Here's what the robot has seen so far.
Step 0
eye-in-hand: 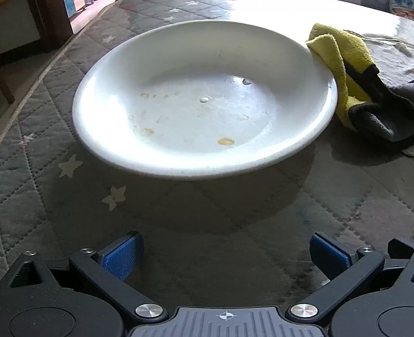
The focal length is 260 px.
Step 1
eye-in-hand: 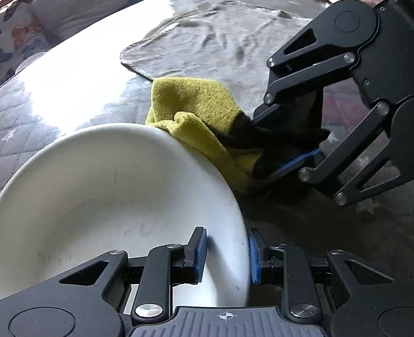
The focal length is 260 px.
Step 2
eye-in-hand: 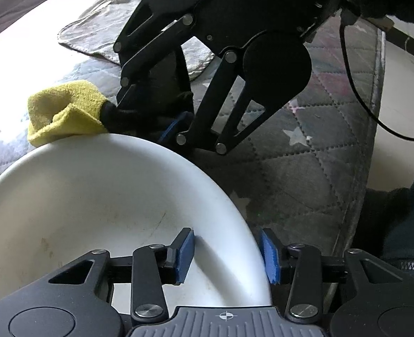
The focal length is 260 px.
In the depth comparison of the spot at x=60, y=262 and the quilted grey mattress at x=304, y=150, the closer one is the spot at x=60, y=262.
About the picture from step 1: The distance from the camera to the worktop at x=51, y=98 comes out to 0.35 metres.
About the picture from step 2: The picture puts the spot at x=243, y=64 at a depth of 0.12 metres.
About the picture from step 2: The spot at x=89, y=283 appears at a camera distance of 0.07 metres.
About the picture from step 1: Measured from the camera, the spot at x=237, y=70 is 0.32 metres away.
